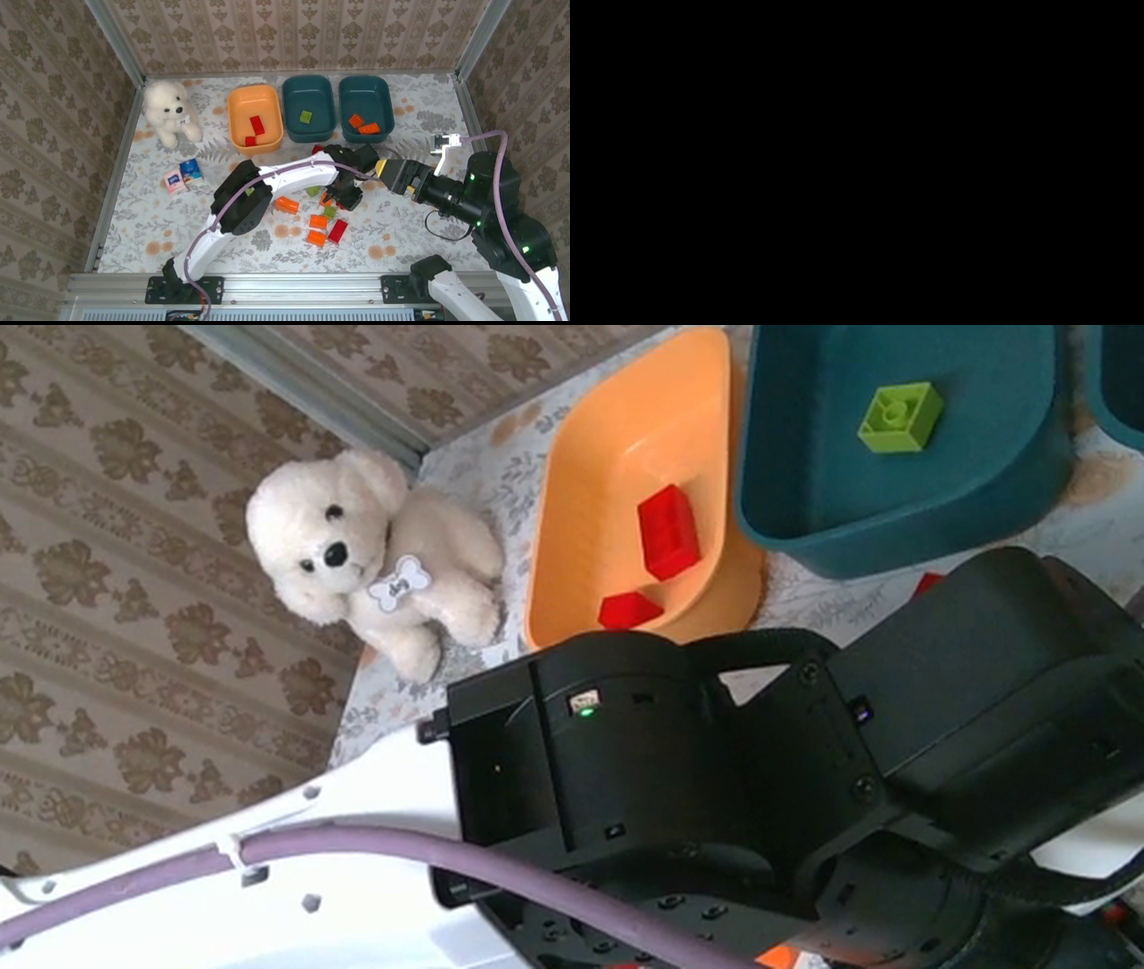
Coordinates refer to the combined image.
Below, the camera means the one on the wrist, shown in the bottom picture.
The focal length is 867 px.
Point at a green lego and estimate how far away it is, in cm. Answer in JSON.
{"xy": [903, 414], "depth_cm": 48.4}
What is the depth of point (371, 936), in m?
0.208
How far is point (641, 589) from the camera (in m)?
0.622
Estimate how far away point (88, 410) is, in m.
0.841
